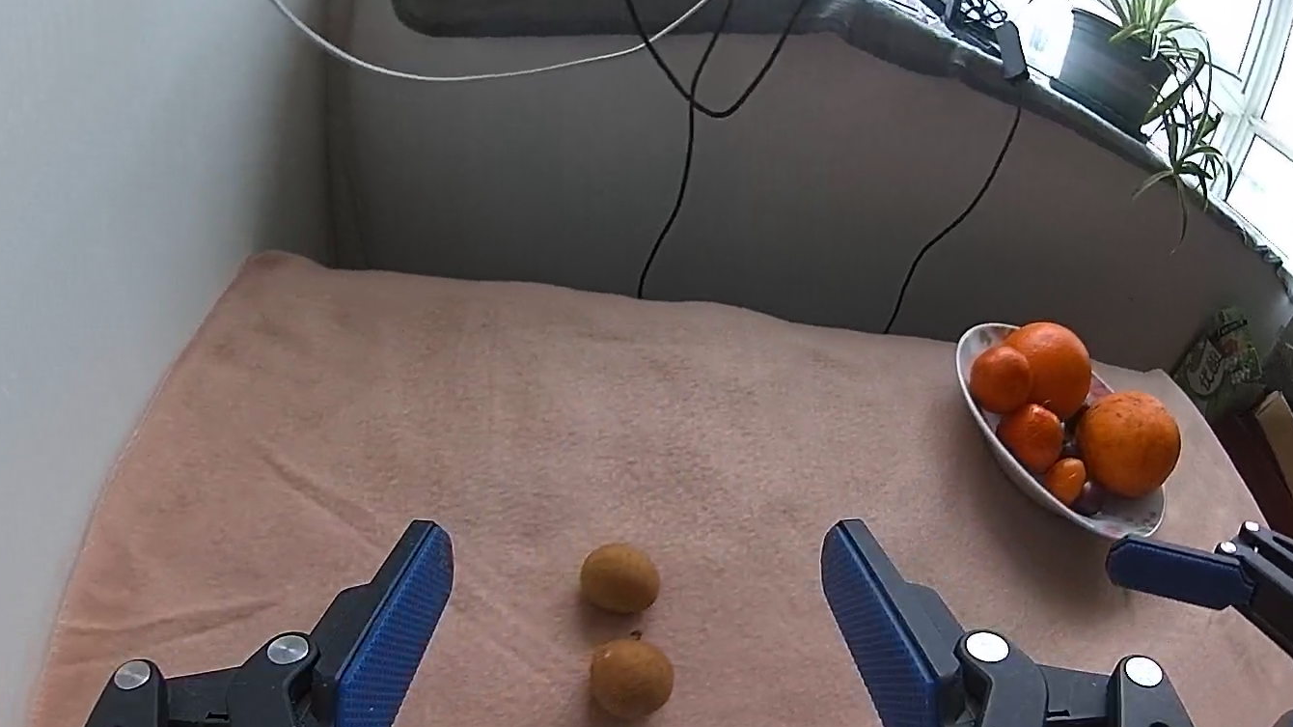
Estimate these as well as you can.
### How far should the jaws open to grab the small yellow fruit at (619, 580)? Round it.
About 1 inch, judging by the image.

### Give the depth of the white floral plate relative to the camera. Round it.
Depth: 10 inches.

